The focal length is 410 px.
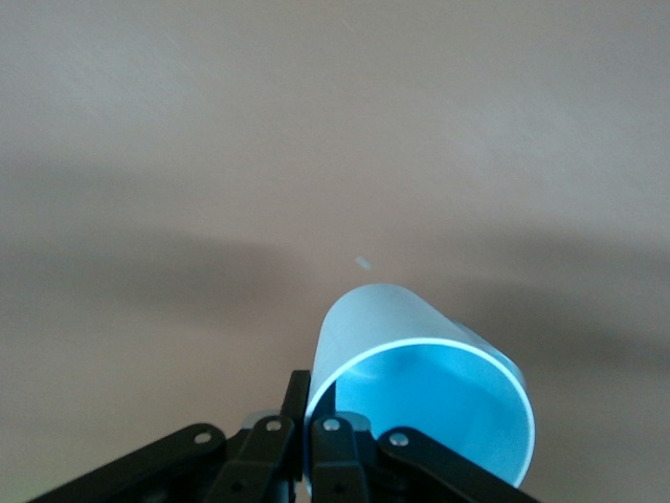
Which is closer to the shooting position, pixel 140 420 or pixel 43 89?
pixel 43 89

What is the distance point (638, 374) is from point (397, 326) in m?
0.408

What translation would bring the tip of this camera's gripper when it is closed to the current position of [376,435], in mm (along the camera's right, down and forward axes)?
(28, 21, 23)

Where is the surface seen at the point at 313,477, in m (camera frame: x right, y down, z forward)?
(-0.006, 0.049, 0.090)

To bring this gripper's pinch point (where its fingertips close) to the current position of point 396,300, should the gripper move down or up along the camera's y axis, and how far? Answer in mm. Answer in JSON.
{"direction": "up", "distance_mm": 43}

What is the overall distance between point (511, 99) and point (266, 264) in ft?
0.842

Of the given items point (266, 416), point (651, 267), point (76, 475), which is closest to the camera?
point (266, 416)

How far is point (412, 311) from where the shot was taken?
15.7 cm

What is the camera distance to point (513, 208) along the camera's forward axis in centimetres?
36.4

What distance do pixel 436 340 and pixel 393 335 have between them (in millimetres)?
13

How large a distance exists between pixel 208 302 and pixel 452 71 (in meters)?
0.294

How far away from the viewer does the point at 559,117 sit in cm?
34.7

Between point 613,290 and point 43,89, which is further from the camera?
point 613,290

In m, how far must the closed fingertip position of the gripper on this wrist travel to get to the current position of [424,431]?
0.053

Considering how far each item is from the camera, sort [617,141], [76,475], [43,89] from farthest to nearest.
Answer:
[76,475], [617,141], [43,89]

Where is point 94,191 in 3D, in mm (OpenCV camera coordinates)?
(-212, -56, 350)

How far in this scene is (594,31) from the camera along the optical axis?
0.332 metres

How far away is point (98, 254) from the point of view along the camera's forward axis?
36.2cm

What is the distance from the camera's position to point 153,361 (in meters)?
0.388

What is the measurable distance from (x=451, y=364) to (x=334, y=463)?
10.8cm

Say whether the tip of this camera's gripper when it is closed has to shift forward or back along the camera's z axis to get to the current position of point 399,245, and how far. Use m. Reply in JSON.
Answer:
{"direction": "forward", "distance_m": 0.205}

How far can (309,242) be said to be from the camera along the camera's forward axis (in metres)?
0.366

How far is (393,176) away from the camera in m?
0.355

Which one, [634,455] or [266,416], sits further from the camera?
[634,455]

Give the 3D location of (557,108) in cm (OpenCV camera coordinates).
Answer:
(18.8, -12.7, 34.5)

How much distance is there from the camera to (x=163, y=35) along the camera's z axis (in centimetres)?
32.3

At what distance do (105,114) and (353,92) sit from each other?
0.208 m
